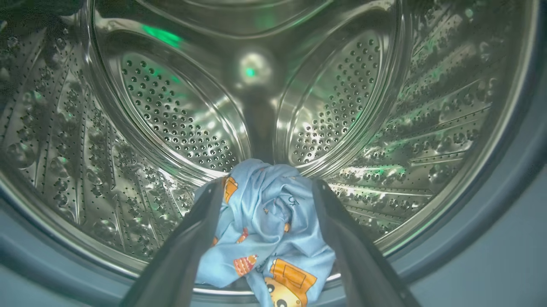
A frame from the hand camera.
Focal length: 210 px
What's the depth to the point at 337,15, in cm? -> Roughly 31.8cm.
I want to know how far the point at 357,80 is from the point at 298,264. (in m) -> Estimated: 0.342m.
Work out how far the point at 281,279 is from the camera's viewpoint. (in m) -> Approximately 0.183m.
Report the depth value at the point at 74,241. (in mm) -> Roughly 147mm from the viewpoint.
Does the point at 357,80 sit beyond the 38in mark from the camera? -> no
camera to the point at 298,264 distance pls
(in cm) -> Roughly 18.8cm.
